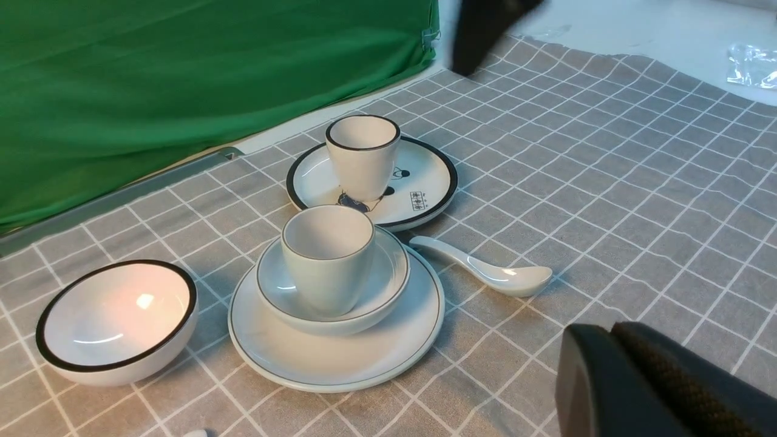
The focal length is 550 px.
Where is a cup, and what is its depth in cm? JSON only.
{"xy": [362, 135], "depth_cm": 58.3}
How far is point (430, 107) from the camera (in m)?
0.794
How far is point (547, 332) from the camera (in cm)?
46.2
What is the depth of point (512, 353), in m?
0.445
